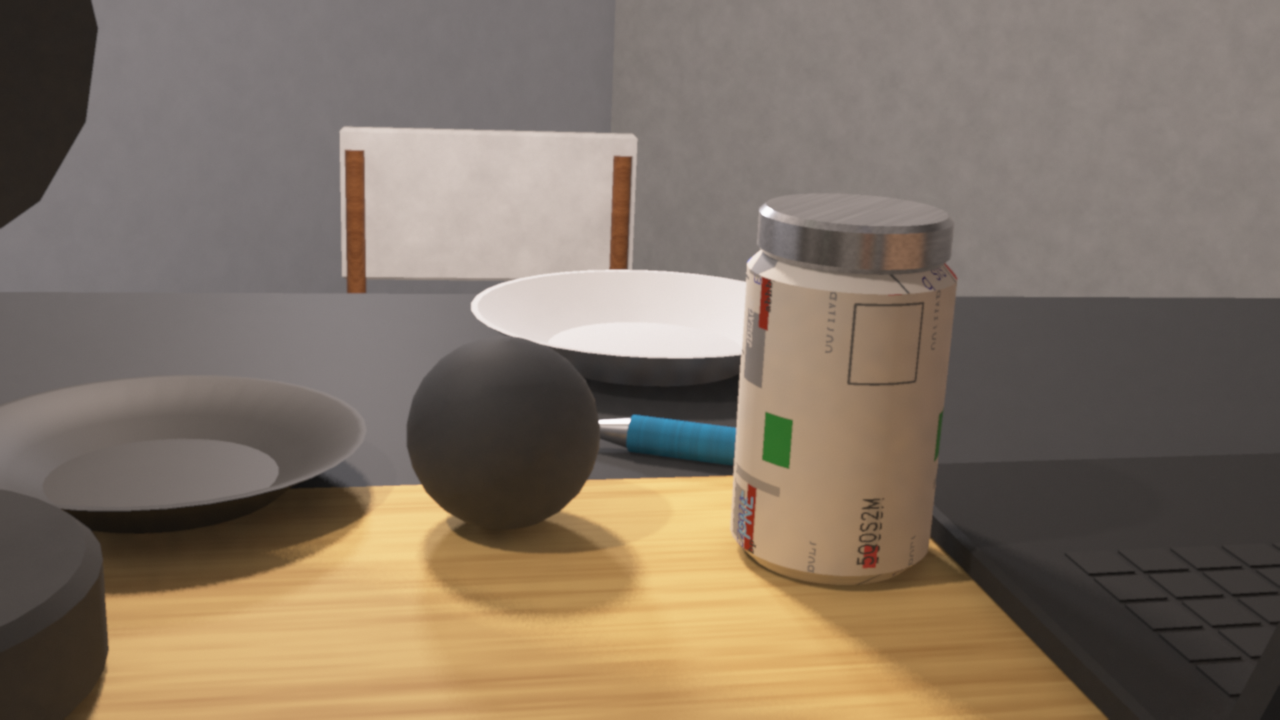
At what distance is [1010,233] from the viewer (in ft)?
11.92

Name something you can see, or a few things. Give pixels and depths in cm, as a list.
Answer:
- jar (842, 385): 43.6 cm

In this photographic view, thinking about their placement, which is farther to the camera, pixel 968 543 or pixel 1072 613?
pixel 968 543

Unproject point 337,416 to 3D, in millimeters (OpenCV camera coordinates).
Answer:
(-117, 22, 546)

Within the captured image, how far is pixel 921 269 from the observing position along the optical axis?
43.5 centimetres

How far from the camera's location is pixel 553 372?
47.2 centimetres

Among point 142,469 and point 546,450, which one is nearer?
point 546,450

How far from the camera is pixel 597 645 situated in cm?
41.4

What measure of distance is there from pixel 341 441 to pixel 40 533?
0.14 meters

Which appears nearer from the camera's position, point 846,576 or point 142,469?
point 846,576

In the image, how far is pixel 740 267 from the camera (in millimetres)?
4156

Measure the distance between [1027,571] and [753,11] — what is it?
366.7 centimetres

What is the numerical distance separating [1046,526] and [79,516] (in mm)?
324

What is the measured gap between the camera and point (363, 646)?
408 millimetres

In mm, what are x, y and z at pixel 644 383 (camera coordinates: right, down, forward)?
(2, 11, 660)

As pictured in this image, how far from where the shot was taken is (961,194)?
3.69m

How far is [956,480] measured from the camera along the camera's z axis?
0.53 m

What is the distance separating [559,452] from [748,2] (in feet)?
12.02
